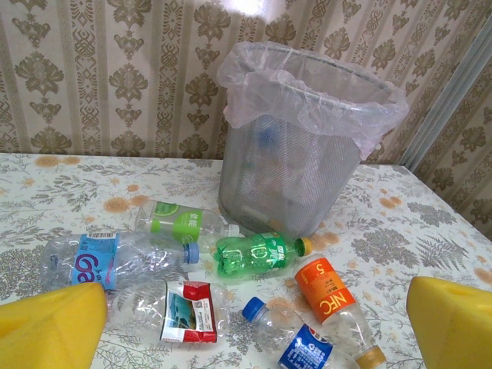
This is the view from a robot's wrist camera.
In the camera view, does sliding the green bottle at x=257, y=254 toward the blue-capped bottle at x=118, y=260 mean moving it left or right? Left
In the horizontal range covered by the green bottle at x=257, y=254 and the blue-capped bottle at x=118, y=260, is the green bottle at x=257, y=254 at the left or right end? Right
